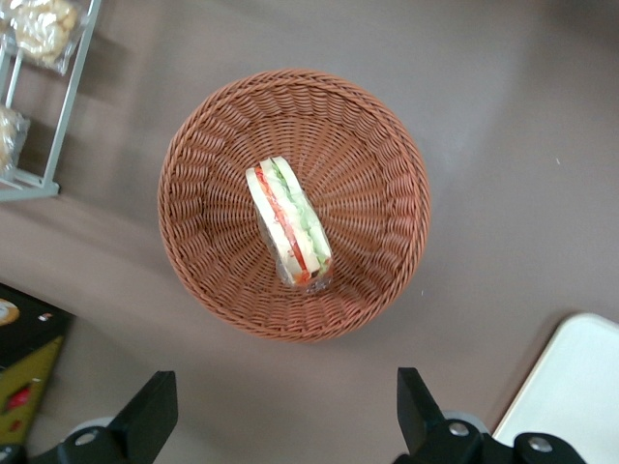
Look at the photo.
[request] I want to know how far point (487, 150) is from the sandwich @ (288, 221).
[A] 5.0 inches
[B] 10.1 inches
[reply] [B] 10.1 inches
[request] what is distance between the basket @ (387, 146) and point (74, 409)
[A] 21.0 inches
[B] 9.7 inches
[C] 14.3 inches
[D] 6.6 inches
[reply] [A] 21.0 inches
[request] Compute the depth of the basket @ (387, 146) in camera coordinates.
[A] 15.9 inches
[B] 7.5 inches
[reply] [A] 15.9 inches
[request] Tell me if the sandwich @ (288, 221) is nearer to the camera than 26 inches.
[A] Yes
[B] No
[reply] [A] Yes
